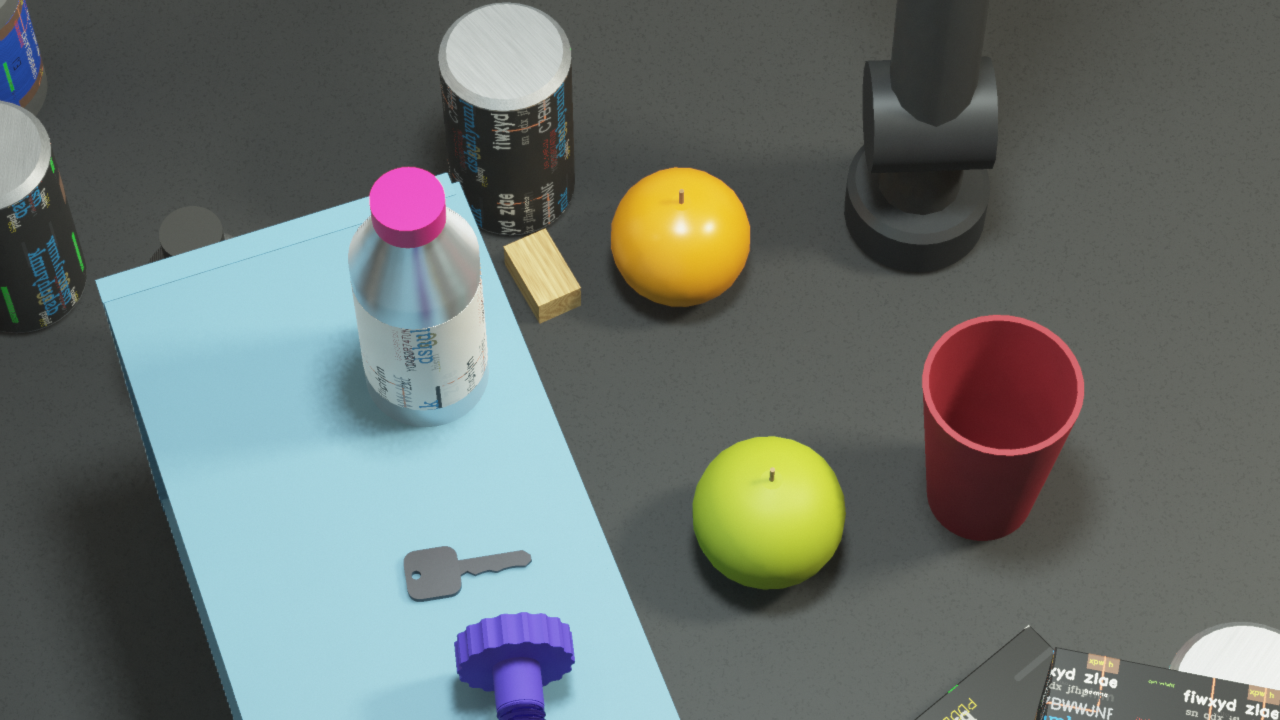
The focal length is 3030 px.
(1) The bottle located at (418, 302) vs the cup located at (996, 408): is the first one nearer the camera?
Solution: yes
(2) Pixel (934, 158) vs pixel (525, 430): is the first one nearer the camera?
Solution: no
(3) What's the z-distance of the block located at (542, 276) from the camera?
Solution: 5.1 ft
